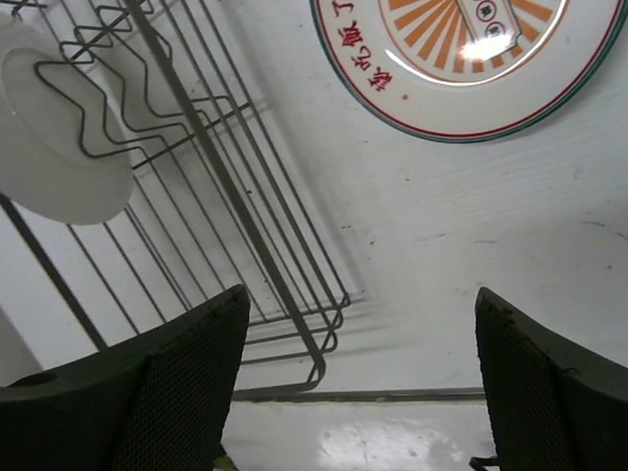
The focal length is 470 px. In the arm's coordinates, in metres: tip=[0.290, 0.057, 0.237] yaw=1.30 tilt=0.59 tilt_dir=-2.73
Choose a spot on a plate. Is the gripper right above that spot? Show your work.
Plate: at (458, 44)
Spot straight below the gripper: (495, 143)
Error right in the image ~ -0.030 m
Error up in the image ~ 0.065 m
Image right, in the arm's axes = (cos(yaw), sin(yaw)) = (cos(1.30), sin(1.30)) = (0.267, 0.964)
Image up, in the arm's axes = (-sin(yaw), cos(yaw)) = (-0.964, 0.267)
Move = error right * image right + error up * image up = -0.030 * (0.267, 0.964) + 0.065 * (-0.964, 0.267) = (-0.071, -0.012) m
New position = tip + move = (0.290, 0.057) + (-0.071, -0.012) = (0.219, 0.045) m
Distance to move = sqrt((-0.071)**2 + (-0.012)**2) = 0.072 m
Lined up (within 0.02 m)? 0.072 >= 0.02, so no
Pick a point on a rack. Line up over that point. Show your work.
Rack: at (216, 218)
Spot straight below the gripper: (495, 143)
Error right in the image ~ -0.270 m
Error up in the image ~ -0.103 m
Image right, in the arm's axes = (cos(yaw), sin(yaw)) = (cos(1.30), sin(1.30)) = (0.267, 0.964)
Image up, in the arm's axes = (-sin(yaw), cos(yaw)) = (-0.964, 0.267)
Move = error right * image right + error up * image up = -0.270 * (0.267, 0.964) + (-0.103) * (-0.964, 0.267) = (0.027, -0.288) m
New position = tip + move = (0.290, 0.057) + (0.027, -0.288) = (0.317, -0.231) m
Distance to move = sqrt(0.027**2 + (-0.288)**2) = 0.289 m
Lined up before moving (within 0.02 m)? 0.289 >= 0.02, so no
